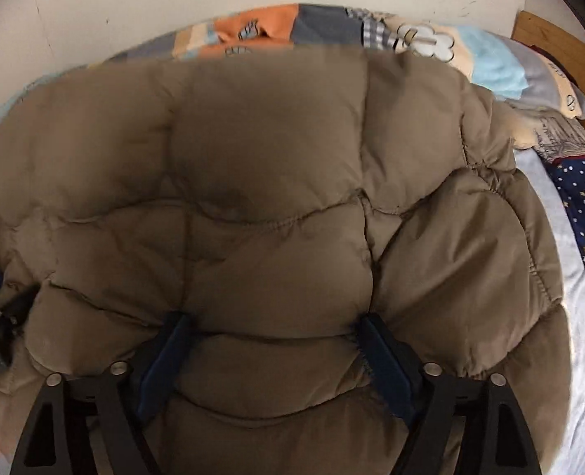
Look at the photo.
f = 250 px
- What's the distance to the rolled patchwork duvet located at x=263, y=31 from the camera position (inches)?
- approximately 13.0 in
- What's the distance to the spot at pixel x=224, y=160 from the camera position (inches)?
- approximately 4.2 in
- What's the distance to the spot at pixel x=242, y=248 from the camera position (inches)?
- approximately 4.2 in
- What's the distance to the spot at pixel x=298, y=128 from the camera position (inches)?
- approximately 4.1 in
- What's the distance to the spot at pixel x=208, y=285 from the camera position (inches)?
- approximately 4.1 in
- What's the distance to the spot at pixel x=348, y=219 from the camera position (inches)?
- approximately 4.4 in
